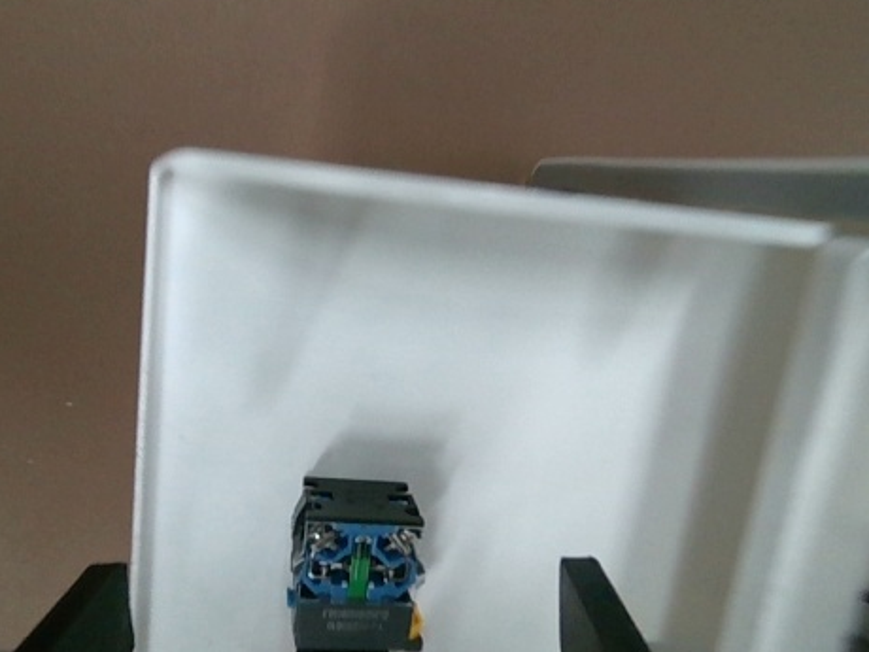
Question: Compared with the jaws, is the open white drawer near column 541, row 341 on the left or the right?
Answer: right

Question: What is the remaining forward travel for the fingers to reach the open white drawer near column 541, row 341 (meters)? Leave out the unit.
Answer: 0.069

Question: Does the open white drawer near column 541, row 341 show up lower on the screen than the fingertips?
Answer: no

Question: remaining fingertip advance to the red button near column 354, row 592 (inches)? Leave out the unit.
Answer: 1.6

